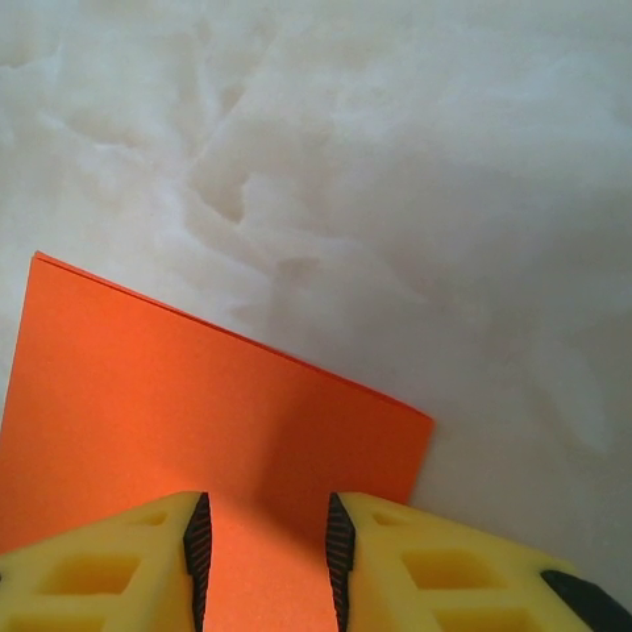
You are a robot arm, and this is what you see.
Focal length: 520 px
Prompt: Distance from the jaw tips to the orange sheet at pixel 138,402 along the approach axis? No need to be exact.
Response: 1 inch

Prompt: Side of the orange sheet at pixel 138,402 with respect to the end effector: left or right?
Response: left

